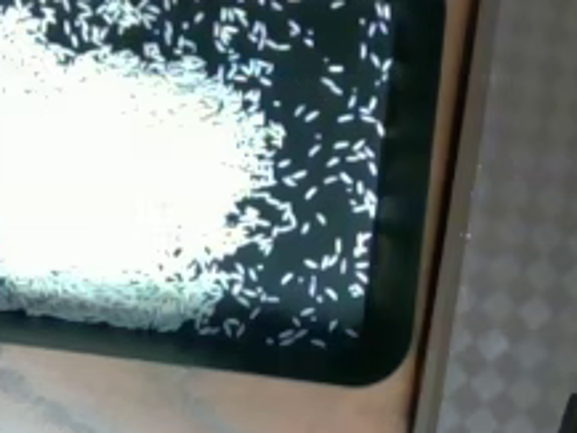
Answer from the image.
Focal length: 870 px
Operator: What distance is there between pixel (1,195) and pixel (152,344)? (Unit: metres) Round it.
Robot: About 0.09 m
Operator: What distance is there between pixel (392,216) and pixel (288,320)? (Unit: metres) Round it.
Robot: About 0.07 m
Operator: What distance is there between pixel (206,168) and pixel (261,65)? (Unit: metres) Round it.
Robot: About 0.05 m
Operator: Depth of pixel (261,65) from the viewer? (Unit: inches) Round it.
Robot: About 16 in
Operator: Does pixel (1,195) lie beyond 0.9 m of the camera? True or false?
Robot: False
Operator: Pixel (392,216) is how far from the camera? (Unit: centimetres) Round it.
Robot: About 40 cm
